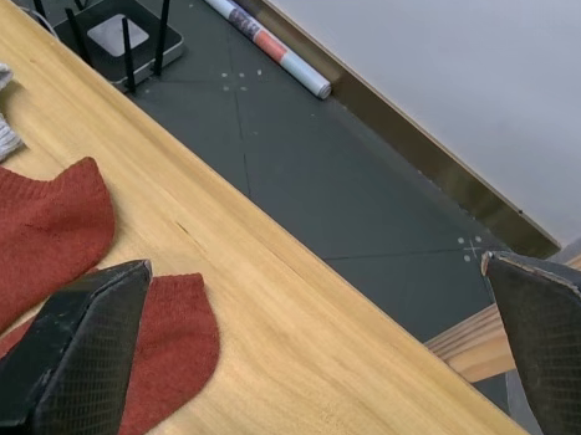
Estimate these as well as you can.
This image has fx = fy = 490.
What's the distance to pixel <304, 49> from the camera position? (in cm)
121.2cm
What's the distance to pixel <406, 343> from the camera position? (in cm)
27.4cm
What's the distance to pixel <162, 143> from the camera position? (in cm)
31.2cm
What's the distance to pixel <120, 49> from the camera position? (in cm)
110.5cm
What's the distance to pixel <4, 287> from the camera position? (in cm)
24.5cm
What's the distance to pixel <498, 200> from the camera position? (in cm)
109.6cm
